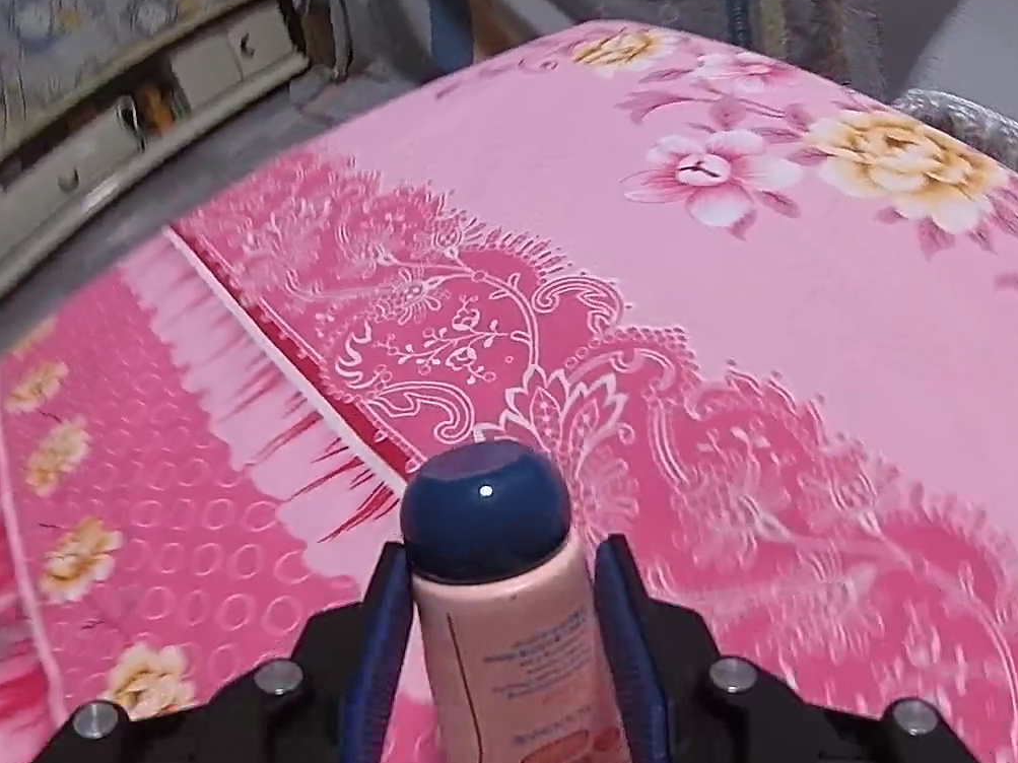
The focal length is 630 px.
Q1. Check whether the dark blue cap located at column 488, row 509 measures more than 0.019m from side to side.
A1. yep

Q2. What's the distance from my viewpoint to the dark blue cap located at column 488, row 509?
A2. It's 10.7cm away.

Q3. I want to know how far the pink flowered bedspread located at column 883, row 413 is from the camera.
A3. Its depth is about 21.4cm.

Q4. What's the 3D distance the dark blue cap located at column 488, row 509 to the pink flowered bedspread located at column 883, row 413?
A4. About 18.7cm.

